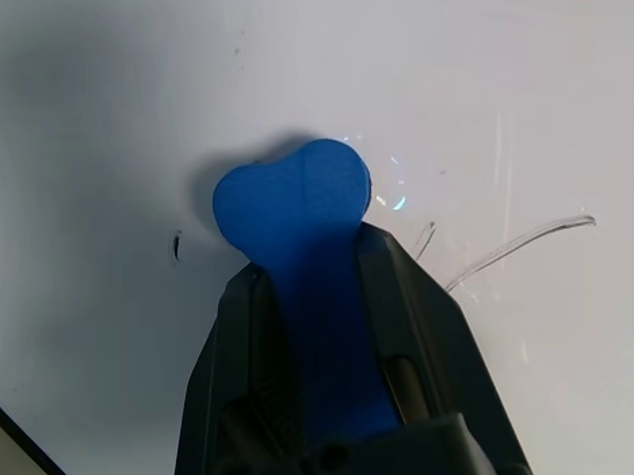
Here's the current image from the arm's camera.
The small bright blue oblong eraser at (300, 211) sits 0.12 meters from the camera.
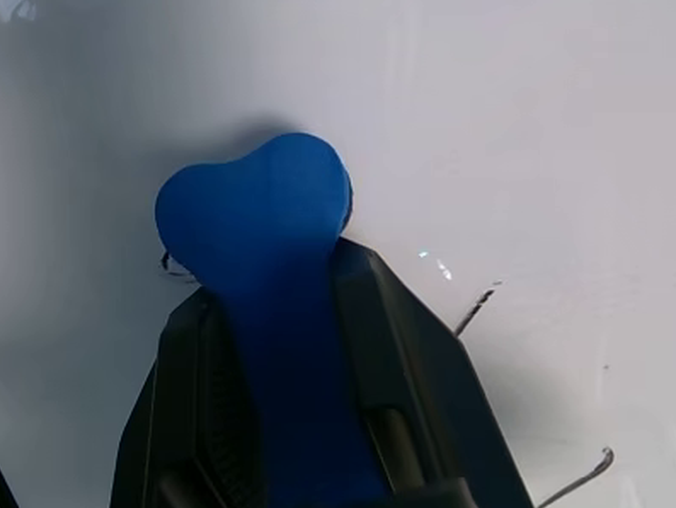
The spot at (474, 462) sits 0.09 meters from the camera.
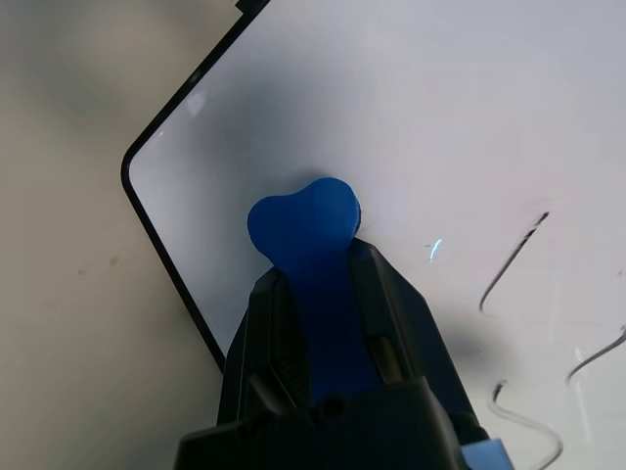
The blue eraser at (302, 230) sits 0.12 meters from the camera.
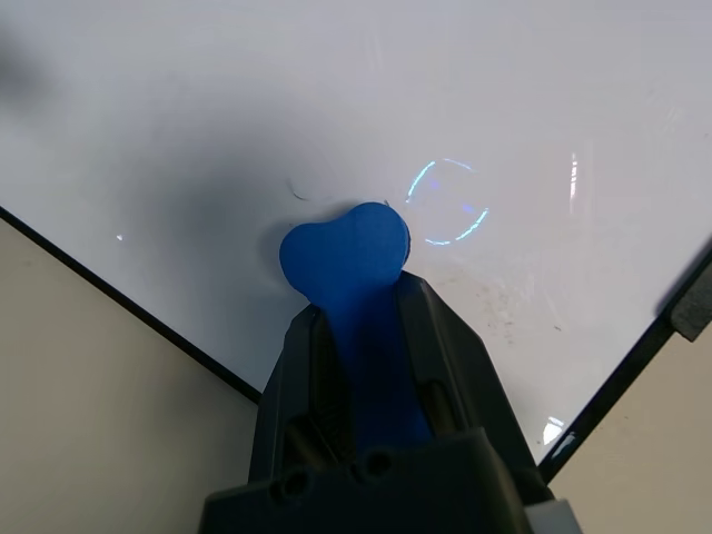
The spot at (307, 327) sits 0.11 meters from the camera.
